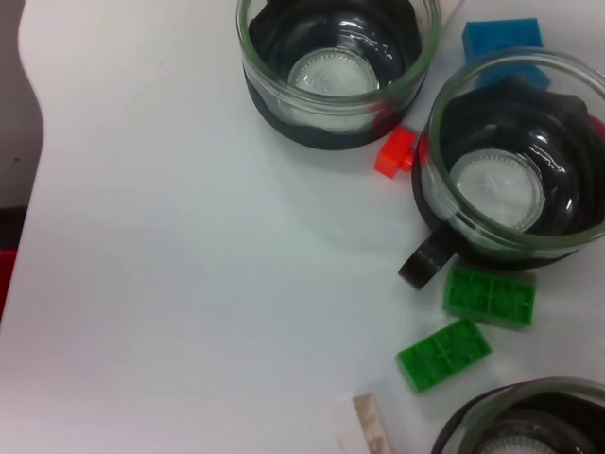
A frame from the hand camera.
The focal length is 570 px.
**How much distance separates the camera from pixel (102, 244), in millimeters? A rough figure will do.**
238 mm

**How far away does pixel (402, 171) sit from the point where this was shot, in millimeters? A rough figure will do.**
249 mm

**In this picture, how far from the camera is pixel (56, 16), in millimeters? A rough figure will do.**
272 mm

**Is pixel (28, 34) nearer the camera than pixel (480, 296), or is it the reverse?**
pixel (480, 296)

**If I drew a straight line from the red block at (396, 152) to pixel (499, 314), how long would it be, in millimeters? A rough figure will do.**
76 mm

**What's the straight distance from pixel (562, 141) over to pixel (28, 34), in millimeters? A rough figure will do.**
242 mm

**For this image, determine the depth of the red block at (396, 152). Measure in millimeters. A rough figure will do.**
239 mm

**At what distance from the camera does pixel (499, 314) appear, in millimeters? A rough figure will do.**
222 mm

